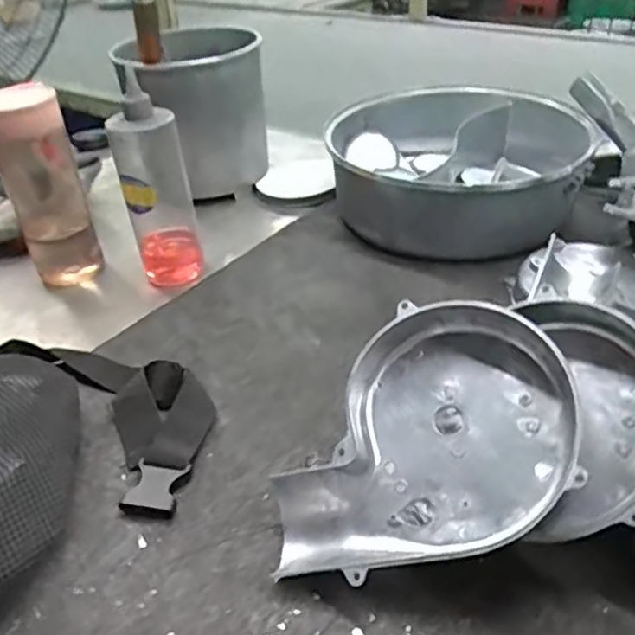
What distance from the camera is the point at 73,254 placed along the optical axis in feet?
2.319

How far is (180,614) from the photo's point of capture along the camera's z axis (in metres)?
0.389

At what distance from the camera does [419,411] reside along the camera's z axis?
1.407ft

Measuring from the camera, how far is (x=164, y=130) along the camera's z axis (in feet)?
1.988

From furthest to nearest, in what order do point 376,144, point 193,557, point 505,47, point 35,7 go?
1. point 505,47
2. point 35,7
3. point 376,144
4. point 193,557

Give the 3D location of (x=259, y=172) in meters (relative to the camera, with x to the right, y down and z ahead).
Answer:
(-0.077, -0.191, 0.868)

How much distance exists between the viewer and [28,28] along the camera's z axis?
1330mm

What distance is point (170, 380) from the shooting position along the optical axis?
0.527 metres

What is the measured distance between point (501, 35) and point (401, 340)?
157.5 centimetres

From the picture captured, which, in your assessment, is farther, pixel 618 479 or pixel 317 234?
pixel 317 234

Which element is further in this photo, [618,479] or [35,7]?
[35,7]

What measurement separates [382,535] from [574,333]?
18.1cm

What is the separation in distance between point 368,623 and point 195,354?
29.3 centimetres

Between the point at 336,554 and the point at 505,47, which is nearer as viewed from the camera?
the point at 336,554

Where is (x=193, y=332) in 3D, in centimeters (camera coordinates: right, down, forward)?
(-11.6, 1.4, 61.4)

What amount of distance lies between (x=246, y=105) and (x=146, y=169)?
0.707 ft

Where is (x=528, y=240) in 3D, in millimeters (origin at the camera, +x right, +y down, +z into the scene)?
(214, -78, 669)

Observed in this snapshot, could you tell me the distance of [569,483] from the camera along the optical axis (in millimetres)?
354

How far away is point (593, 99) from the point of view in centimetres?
70.8

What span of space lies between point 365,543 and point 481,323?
6.28 inches

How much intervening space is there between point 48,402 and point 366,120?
0.502 m

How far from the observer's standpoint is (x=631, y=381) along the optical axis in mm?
413

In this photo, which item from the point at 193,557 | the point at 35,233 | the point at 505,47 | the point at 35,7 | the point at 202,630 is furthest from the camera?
the point at 505,47
